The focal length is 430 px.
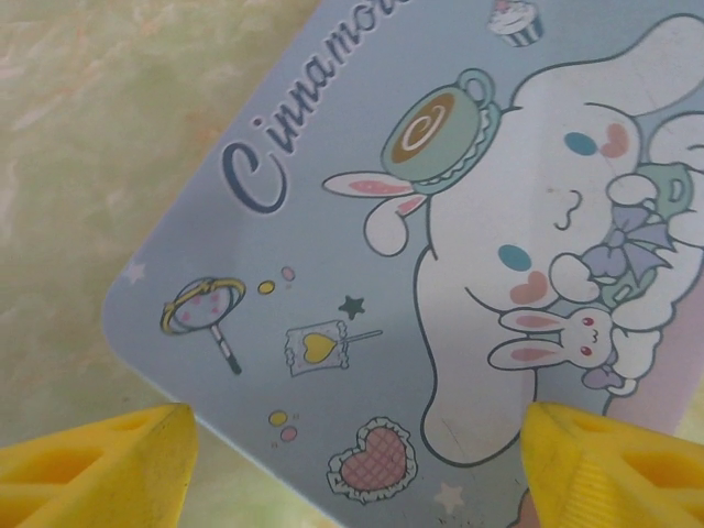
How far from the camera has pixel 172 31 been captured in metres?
0.222

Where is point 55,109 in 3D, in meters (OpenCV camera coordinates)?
(-0.151, -0.079, 0.218)

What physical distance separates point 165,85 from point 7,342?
14.0cm

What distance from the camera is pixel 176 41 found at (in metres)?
0.220

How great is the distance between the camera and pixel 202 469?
16.9 centimetres

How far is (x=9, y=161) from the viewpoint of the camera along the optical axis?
0.700ft

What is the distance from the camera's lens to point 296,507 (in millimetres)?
161

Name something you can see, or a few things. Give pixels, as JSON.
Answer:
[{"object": "cartoon tin", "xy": [331, 220]}]

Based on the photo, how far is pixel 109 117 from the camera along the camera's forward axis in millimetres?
214

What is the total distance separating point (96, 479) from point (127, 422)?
1.9 cm

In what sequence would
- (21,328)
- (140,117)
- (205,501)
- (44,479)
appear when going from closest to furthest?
1. (44,479)
2. (205,501)
3. (21,328)
4. (140,117)

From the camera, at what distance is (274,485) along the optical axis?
164 mm

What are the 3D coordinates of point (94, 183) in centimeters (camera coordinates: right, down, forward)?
(-12.4, -3.9, 20.5)

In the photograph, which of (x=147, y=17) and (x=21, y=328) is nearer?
(x=21, y=328)

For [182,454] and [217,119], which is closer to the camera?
[182,454]

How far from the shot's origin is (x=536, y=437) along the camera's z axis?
3.46 inches

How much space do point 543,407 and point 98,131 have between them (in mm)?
227

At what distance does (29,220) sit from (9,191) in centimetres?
2.0
